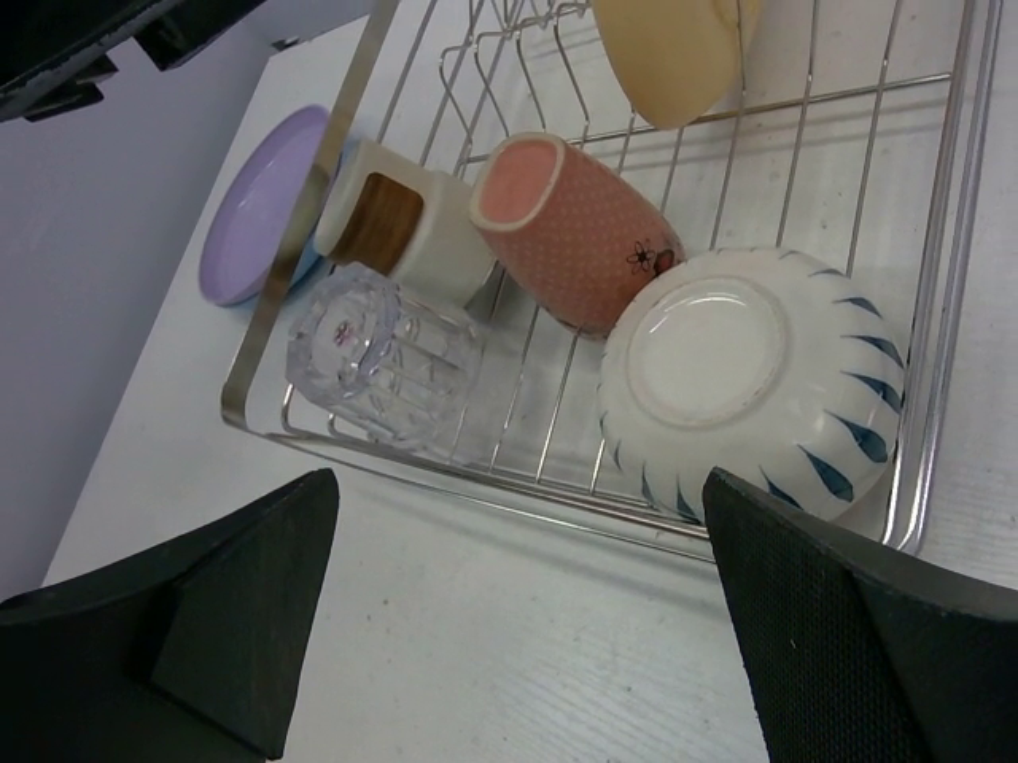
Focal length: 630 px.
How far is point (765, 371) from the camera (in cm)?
19.2
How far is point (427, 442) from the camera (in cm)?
29.7
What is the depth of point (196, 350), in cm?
61.0
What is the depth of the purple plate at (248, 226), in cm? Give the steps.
True size ≈ 19.6 cm
Edge pixels: (216, 304), (296, 111)
Size in the image = √((296 − 216)² + (304 − 111)²) = 209 px
Depth = focal length × true size ÷ size in the image = 630 × 19.6 ÷ 209 = 59.1 cm
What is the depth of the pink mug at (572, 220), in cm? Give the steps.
True size ≈ 5.7 cm
Edge pixels: (514, 279), (618, 175)
Size in the image = √((618 − 514)² + (279 − 175)²) = 147 px
Depth = focal length × true size ÷ size in the image = 630 × 5.7 ÷ 147 = 24.4 cm
